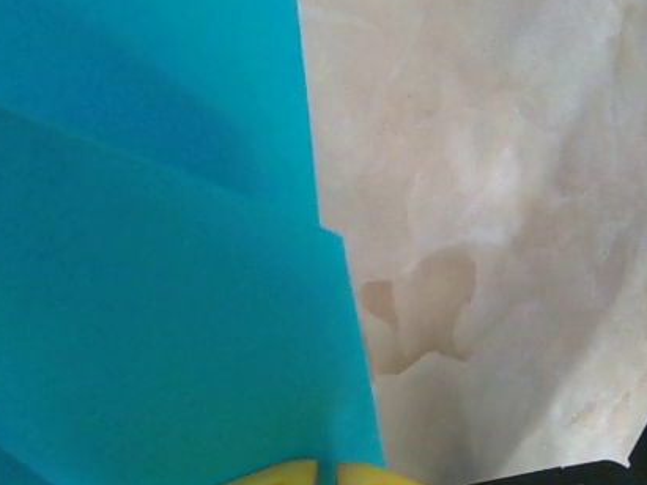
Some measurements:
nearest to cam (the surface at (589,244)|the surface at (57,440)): The surface at (57,440).
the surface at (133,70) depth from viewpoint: 6.8 cm.
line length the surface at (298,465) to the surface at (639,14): 16.9 cm.
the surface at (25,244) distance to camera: 6.1 cm.
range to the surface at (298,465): 8.6 cm.
